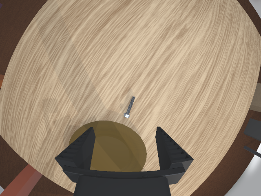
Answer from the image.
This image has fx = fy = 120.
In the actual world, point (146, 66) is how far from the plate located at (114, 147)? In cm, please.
roughly 26.9 cm

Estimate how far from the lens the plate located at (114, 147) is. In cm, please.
roughly 35.5 cm

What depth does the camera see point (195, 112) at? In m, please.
roughly 0.376 m

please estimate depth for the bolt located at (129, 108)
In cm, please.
roughly 33.8 cm

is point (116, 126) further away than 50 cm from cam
no

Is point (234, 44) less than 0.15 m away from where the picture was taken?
no

